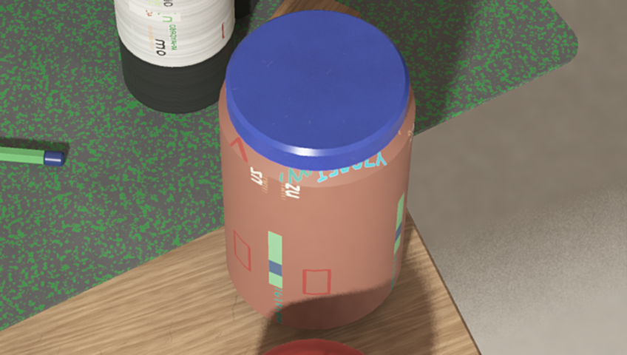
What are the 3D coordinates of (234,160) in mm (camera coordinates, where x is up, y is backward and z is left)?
(7, -820, 35)

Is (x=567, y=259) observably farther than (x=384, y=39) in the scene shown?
Yes

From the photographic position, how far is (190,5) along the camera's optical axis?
91.1cm

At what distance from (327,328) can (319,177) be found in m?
0.123

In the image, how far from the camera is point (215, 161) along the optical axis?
963 millimetres

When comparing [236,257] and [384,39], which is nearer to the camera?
[384,39]

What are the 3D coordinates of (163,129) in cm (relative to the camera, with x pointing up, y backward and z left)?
(2.5, -97.5, 7.7)

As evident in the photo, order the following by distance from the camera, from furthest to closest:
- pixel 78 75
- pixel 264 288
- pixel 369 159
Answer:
pixel 78 75, pixel 264 288, pixel 369 159

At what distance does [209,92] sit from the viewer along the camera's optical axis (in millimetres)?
974

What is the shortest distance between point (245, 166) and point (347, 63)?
63 mm

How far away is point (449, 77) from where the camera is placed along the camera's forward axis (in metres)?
0.996

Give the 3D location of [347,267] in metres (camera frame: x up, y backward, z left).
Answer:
(-0.041, -0.859, -0.015)

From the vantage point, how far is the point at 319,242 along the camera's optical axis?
2.749 feet

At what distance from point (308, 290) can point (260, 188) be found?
7.5 cm

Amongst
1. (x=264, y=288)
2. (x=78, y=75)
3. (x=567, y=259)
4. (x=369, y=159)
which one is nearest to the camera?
(x=369, y=159)

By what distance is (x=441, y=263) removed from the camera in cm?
195.1

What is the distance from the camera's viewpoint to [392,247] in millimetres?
878

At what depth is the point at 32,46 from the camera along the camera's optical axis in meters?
1.004

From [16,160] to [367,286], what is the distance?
0.200 metres

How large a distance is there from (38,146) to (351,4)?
18.8 cm

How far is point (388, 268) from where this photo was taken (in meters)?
0.889

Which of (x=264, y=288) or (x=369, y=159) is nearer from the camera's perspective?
(x=369, y=159)

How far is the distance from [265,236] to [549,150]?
4.012 feet
